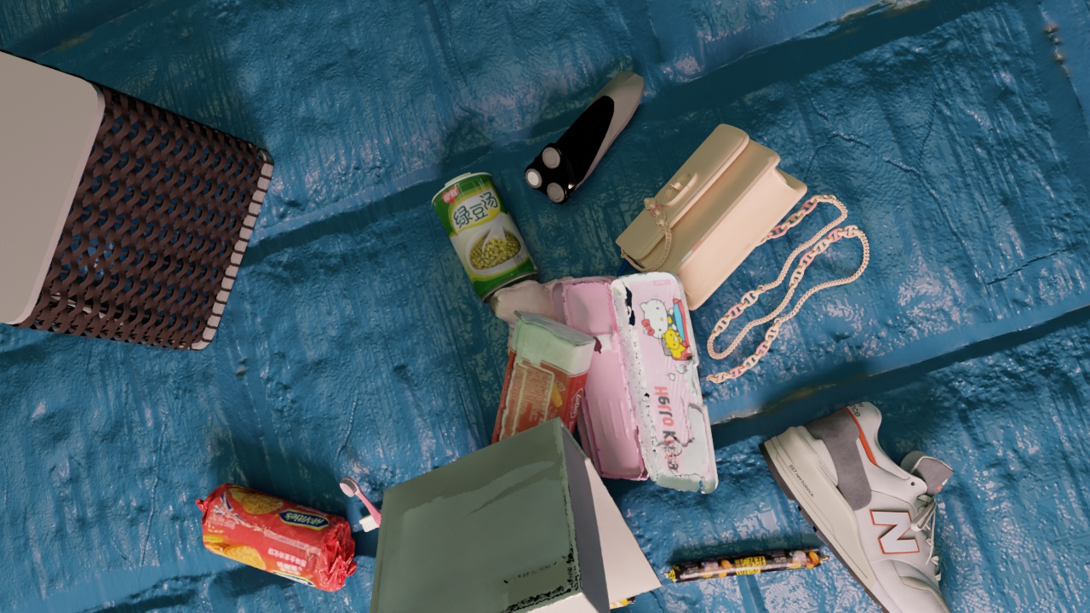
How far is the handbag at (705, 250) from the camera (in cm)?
75.5
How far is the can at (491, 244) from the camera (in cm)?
79.5
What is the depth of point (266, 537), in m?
0.773
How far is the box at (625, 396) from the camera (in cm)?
71.9
